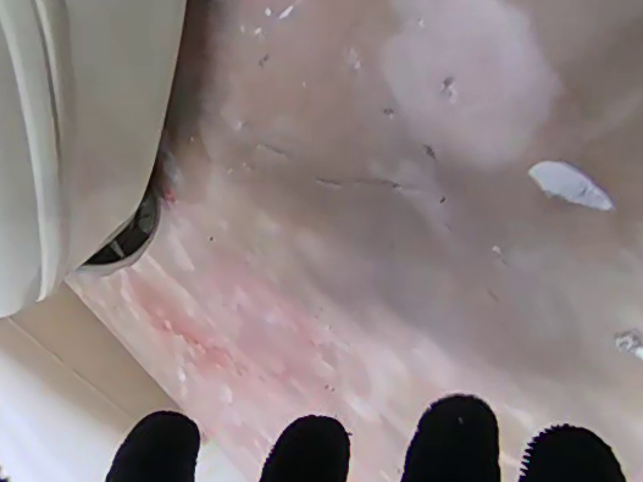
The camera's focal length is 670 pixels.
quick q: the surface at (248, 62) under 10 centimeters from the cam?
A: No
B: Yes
A
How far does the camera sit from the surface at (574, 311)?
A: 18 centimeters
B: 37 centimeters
A
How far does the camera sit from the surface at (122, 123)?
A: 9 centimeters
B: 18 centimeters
B
